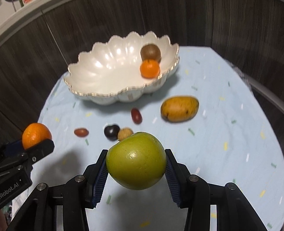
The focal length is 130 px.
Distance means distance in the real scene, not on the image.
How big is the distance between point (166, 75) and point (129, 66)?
0.172m

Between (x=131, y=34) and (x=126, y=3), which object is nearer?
(x=131, y=34)

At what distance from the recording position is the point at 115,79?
0.338 m

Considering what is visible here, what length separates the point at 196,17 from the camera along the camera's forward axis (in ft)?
1.189

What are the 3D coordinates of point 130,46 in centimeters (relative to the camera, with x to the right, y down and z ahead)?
(-3.5, -21.8, 38.3)

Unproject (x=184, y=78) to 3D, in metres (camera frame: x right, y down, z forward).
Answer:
(0.103, -0.090, 0.307)

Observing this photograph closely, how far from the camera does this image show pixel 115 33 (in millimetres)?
545

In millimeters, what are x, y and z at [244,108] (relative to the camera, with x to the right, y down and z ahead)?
(217, -15, 222)

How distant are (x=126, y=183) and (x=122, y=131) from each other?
13.8cm

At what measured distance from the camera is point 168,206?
0.154m

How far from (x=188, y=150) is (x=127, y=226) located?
5.91 inches

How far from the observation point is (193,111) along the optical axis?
221 mm

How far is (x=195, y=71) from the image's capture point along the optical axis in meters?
0.316

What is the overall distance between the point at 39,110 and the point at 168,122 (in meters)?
0.599

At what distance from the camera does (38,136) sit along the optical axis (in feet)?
0.405

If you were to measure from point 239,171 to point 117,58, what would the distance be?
42.2 centimetres

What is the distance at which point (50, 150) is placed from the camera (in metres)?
0.132

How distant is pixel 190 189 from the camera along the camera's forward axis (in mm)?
66

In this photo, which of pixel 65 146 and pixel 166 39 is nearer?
pixel 65 146

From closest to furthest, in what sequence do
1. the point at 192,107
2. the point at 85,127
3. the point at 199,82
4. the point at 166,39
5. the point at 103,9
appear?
the point at 192,107 → the point at 85,127 → the point at 199,82 → the point at 166,39 → the point at 103,9

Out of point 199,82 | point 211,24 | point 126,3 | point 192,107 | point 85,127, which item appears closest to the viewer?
point 192,107

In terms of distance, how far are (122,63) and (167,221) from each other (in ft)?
1.317
